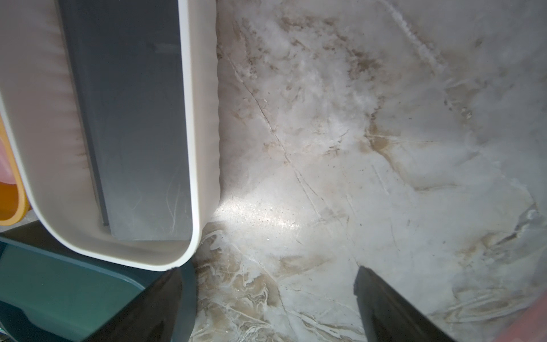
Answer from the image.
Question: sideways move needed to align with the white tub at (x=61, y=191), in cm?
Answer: 20.0 cm left

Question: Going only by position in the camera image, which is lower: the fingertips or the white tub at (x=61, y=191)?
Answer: the fingertips

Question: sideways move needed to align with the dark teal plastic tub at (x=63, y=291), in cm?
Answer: 21.5 cm left

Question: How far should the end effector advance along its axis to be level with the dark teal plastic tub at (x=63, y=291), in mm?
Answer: approx. 61 mm

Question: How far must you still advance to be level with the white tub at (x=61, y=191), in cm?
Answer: approx. 9.1 cm

